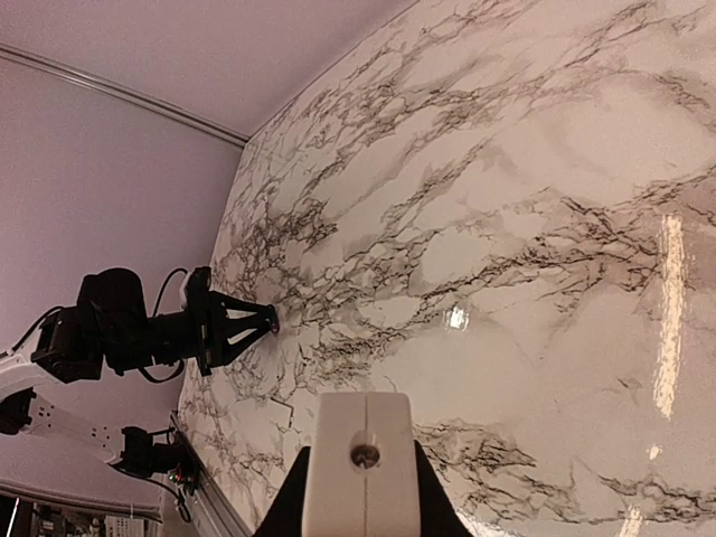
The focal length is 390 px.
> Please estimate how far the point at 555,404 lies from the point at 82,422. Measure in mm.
685 mm
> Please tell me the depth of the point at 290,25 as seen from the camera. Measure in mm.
560 mm
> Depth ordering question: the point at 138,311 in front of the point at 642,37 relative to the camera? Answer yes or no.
no
